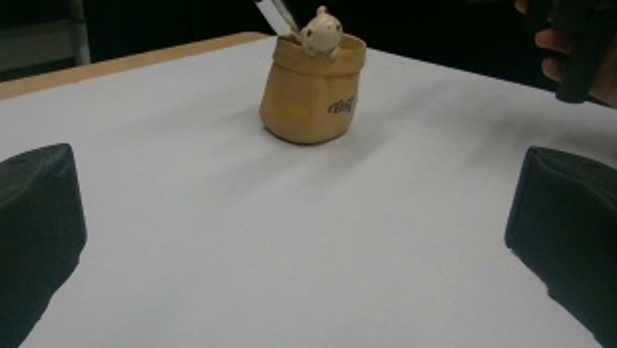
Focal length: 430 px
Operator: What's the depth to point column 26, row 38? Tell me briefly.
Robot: From the viewpoint of this photo, point column 26, row 38 is 1587 millimeters away.
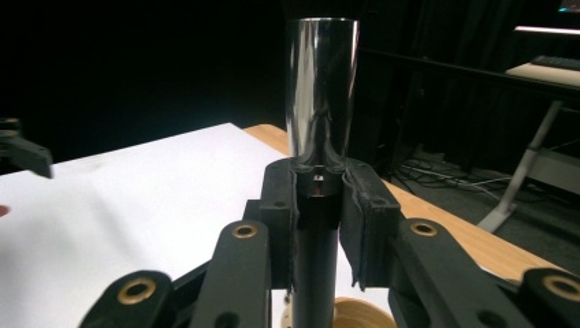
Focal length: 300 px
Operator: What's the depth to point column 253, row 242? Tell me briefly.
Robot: From the viewpoint of this photo, point column 253, row 242 is 65 millimeters away.
